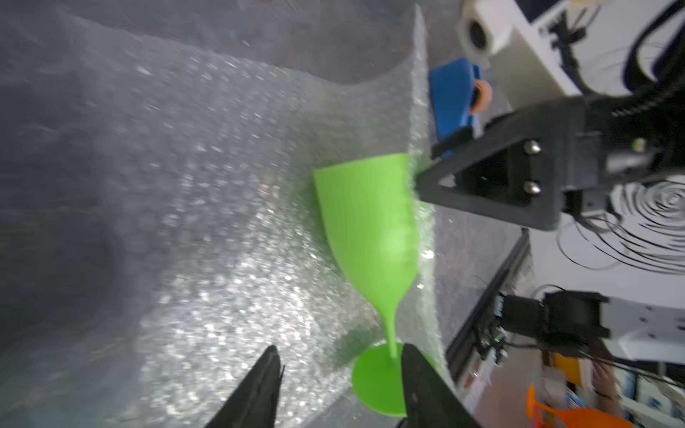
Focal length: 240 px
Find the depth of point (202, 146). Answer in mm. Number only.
144
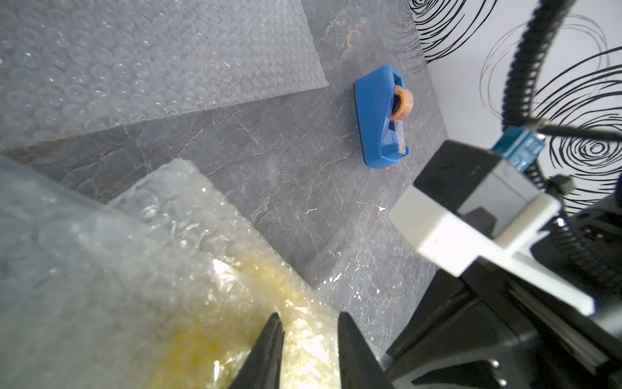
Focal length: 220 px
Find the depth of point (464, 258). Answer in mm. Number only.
92
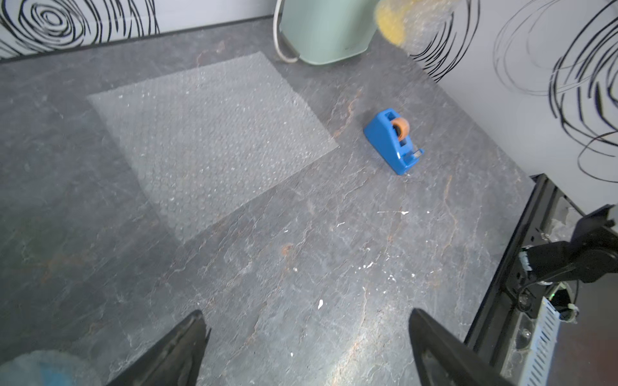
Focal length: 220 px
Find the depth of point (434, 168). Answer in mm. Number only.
466
